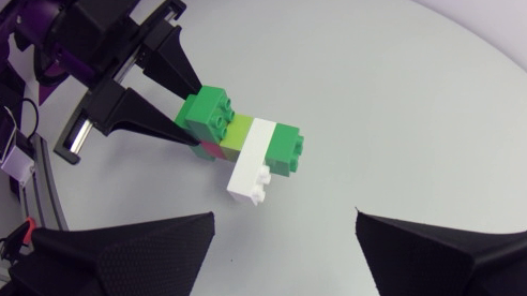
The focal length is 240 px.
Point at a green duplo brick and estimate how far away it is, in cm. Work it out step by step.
Position in the image: (284, 150)
Opposite edges: (278, 173), (291, 126)
Size in the image = √((291 − 278)² + (173 − 126)²) = 49 px
Physical size ≈ 3.8 cm
Distance from the camera = focal length × physical size ÷ size in the image = 240 × 3.8 ÷ 49 = 18.6 cm
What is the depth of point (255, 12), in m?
0.46
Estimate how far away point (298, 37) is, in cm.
39.6
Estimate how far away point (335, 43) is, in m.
0.38
